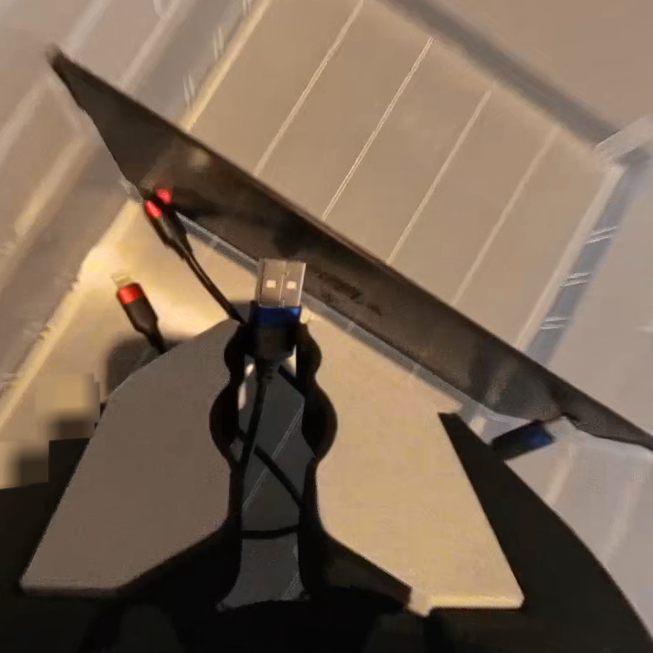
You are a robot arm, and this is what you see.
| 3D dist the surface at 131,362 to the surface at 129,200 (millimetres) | 68 |
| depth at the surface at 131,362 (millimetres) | 195 |
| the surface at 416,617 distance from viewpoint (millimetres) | 62 |
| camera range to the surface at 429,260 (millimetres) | 227 |
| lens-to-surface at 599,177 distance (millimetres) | 249 |
